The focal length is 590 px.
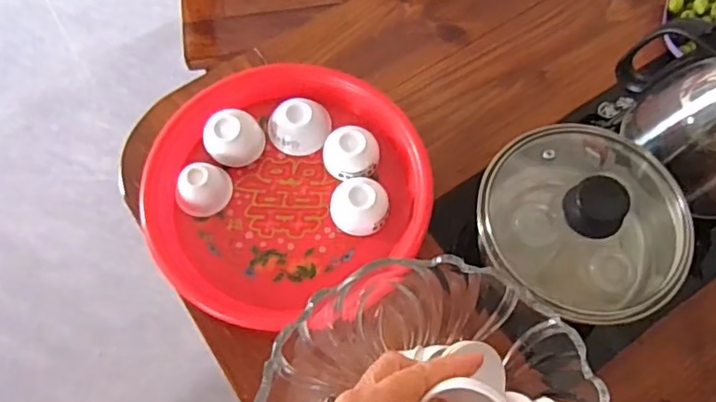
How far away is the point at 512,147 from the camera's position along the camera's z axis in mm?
485

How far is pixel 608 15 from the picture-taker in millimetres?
647

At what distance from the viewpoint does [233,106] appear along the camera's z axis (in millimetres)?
582

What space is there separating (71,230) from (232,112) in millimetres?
949

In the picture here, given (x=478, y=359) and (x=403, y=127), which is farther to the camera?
(x=403, y=127)

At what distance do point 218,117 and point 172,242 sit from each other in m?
0.123

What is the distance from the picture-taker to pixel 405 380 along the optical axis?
30.5cm

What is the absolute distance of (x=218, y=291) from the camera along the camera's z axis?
51.2 cm

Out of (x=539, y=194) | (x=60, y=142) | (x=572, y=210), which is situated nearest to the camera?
(x=572, y=210)

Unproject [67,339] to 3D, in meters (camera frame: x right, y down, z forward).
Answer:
(-0.601, 0.285, 1.218)

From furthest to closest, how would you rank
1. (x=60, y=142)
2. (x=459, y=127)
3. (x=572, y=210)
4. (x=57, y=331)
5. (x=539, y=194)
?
(x=60, y=142)
(x=57, y=331)
(x=459, y=127)
(x=539, y=194)
(x=572, y=210)

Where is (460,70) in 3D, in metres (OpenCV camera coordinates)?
(0.107, -0.136, 0.616)

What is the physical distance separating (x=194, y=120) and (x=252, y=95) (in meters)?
0.062

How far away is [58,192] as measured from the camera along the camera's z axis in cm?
136.8

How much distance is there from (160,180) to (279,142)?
11.7 cm

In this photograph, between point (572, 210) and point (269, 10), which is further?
point (269, 10)

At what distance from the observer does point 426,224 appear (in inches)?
20.58

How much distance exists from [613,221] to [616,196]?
0.061 ft

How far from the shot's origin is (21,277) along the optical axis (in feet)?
4.180

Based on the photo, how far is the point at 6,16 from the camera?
5.089 ft

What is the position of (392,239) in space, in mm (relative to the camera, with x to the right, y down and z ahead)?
(32, 35, 535)

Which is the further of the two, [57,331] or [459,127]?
[57,331]

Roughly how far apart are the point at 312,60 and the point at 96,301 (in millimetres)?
884
